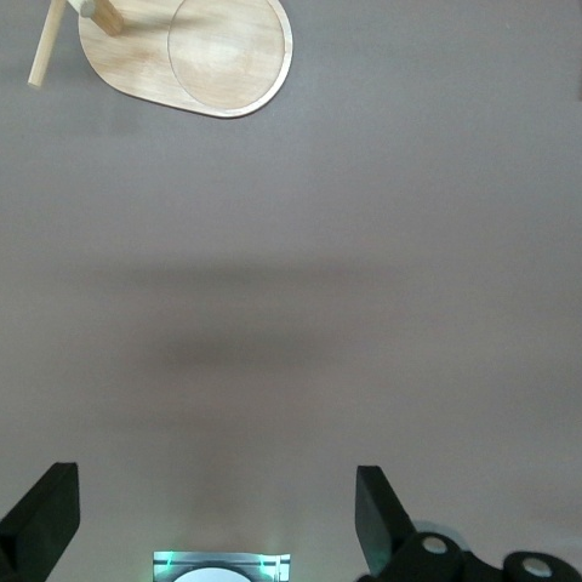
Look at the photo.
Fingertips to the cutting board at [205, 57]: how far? 0.442 metres
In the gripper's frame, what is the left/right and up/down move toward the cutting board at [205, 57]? 0.035 metres left; 0.278 metres up
